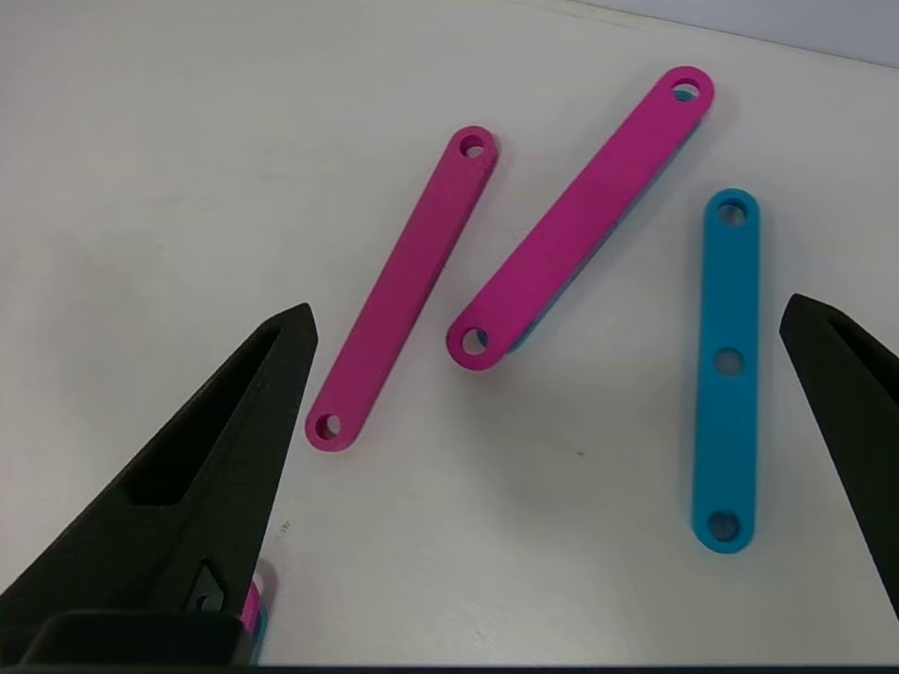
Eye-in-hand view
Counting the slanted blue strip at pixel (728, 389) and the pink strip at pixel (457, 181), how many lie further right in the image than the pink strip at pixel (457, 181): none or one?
one
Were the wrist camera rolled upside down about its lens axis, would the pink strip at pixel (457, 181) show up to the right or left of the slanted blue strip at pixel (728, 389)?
right
